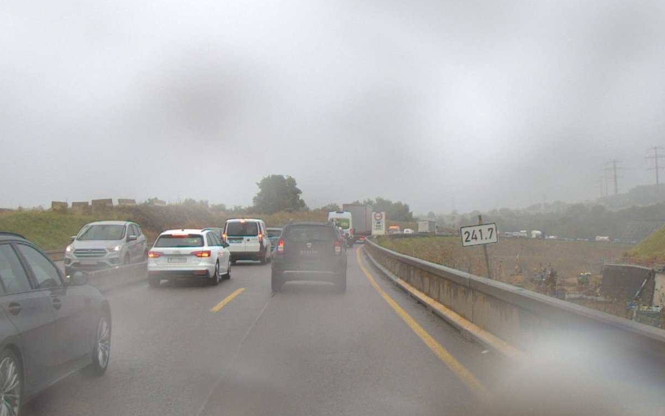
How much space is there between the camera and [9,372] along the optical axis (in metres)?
6.22

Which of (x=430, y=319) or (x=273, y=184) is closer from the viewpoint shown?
(x=430, y=319)

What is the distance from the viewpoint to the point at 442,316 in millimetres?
14277

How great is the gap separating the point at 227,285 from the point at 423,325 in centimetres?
946

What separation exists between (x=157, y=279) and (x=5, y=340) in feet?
55.4

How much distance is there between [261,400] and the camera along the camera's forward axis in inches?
308

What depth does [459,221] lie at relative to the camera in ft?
46.9

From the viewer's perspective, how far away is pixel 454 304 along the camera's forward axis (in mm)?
14143

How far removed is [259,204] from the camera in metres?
20.4

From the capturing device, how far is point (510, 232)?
46.7ft

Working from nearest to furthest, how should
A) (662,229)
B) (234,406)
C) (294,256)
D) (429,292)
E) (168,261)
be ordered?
(234,406)
(662,229)
(429,292)
(294,256)
(168,261)

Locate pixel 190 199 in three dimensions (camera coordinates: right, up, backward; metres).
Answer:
(-3.53, 0.20, -22.03)

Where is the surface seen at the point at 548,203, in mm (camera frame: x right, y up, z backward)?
(3405, 66, -14040)

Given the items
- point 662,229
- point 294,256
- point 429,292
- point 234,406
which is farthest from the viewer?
point 294,256

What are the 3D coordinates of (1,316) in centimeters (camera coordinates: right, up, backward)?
(-228, -71, -606)

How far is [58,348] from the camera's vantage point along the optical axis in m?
7.31

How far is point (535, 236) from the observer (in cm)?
1416

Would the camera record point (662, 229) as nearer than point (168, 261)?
Yes

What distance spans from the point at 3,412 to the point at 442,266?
9.92 metres

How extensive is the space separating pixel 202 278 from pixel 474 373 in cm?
1366

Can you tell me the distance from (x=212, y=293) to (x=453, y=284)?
24.7ft

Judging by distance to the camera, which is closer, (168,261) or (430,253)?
(430,253)

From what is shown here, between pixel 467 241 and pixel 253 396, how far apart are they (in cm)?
709
